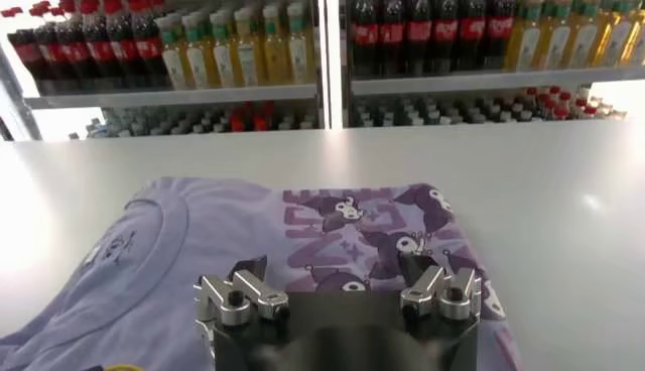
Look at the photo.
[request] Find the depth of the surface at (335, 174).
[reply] 0.360 meters
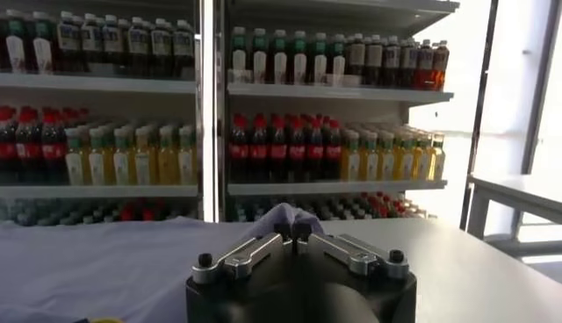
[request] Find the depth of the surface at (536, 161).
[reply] 1.958 meters
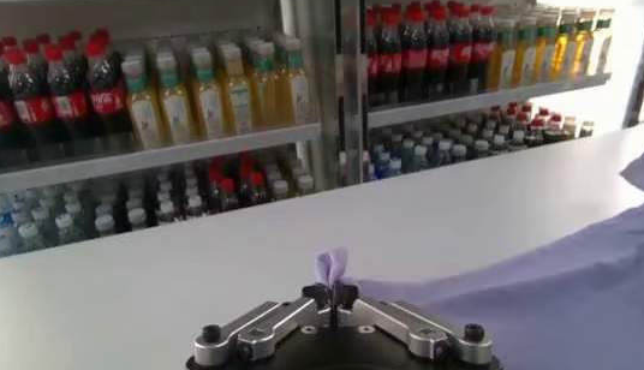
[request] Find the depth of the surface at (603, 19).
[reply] 1.228 meters
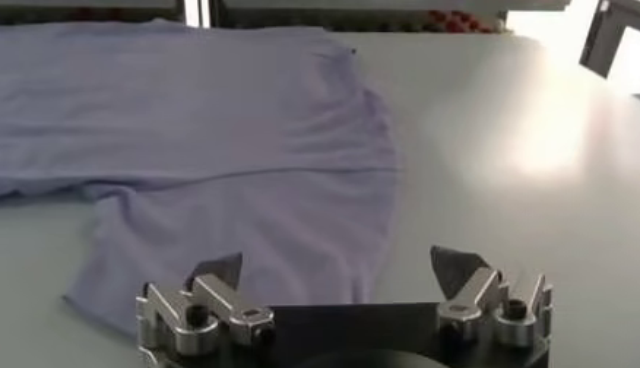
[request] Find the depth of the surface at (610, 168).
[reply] 0.388 meters
